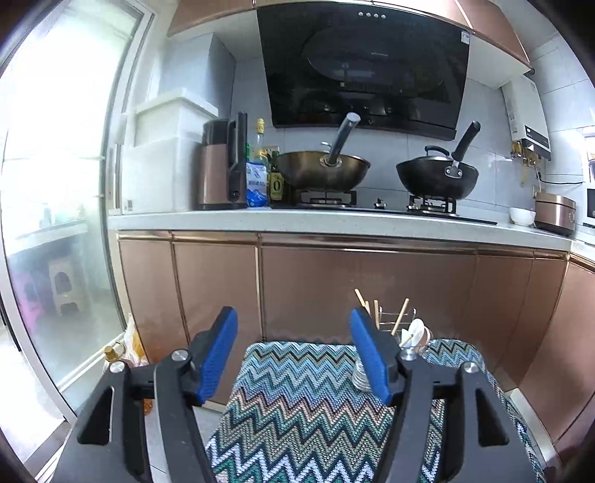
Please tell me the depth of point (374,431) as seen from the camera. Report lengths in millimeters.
288 mm or so.

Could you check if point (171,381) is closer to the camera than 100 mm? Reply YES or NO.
YES

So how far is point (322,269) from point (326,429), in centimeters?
Close to 34.7 cm.

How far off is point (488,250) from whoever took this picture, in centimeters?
Estimated at 44.9 cm.

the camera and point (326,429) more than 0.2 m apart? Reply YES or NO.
YES

